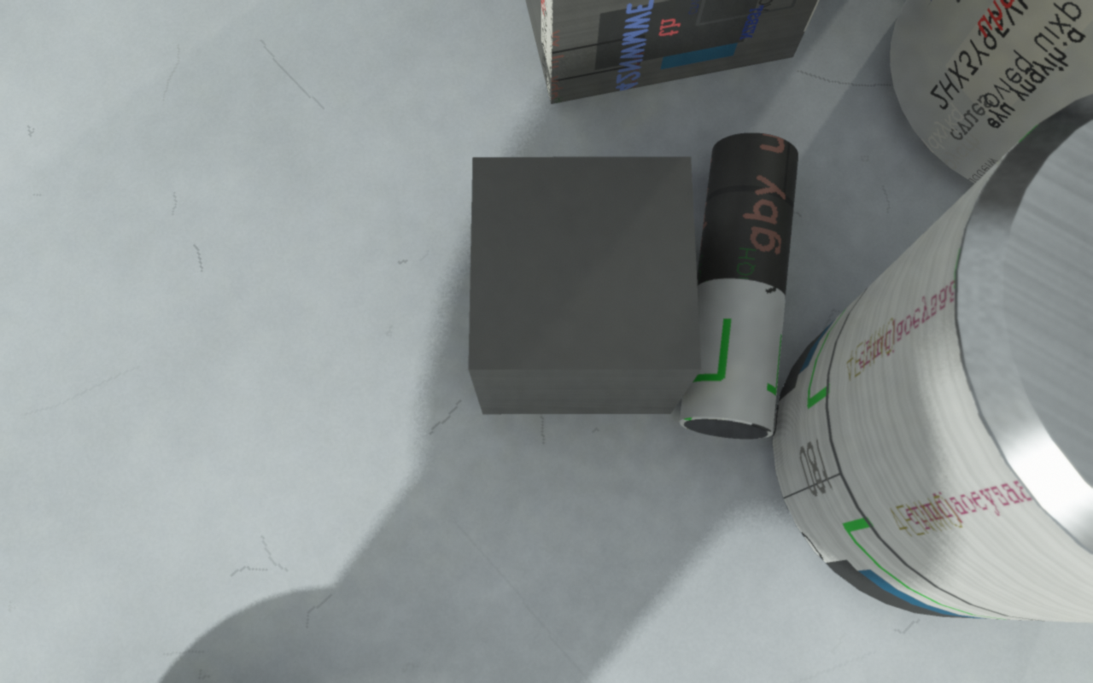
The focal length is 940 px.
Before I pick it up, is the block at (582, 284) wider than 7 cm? No
